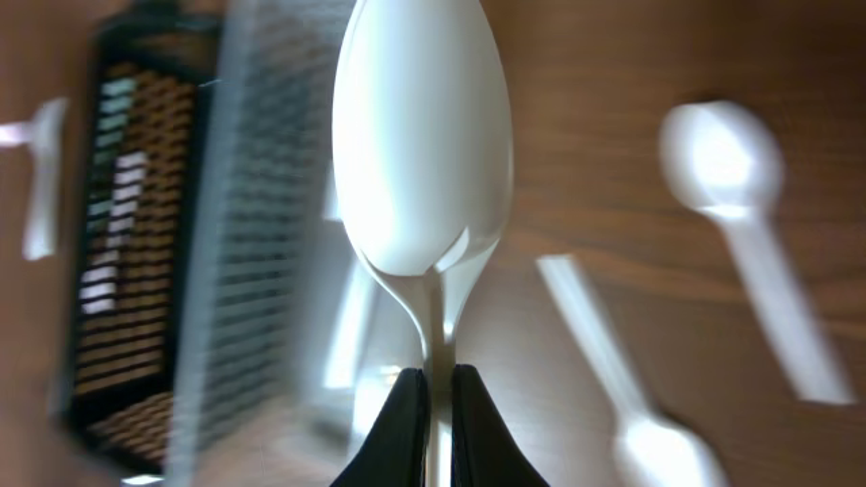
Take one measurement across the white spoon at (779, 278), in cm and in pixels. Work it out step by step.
Physical size ≈ 17.3 cm
Endpoints: (692, 104), (842, 403)
Size in pixels = √((842 − 692)² + (403 − 104)²) = 335 px
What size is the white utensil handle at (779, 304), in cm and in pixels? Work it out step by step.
Physical size ≈ 10.3 cm
Endpoints: (737, 219), (829, 402)
Size in pixels = √((829 − 737)² + (402 − 219)²) = 205 px
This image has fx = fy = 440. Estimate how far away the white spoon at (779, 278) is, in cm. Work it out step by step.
Distance from the camera = focal length × physical size ÷ size in pixels = 440 × 17.3 ÷ 335 = 22.7 cm
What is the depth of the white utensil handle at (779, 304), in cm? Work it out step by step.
Distance from the camera = focal length × physical size ÷ size in pixels = 440 × 10.3 ÷ 205 = 22.1 cm
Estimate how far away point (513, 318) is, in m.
0.281
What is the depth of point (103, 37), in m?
0.279
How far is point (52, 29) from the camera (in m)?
0.432
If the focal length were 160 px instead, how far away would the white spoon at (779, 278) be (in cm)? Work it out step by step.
Distance from the camera = focal length × physical size ÷ size in pixels = 160 × 17.3 ÷ 335 = 8.3 cm
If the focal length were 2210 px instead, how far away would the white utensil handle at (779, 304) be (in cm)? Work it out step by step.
Distance from the camera = focal length × physical size ÷ size in pixels = 2210 × 10.3 ÷ 205 = 111.0 cm
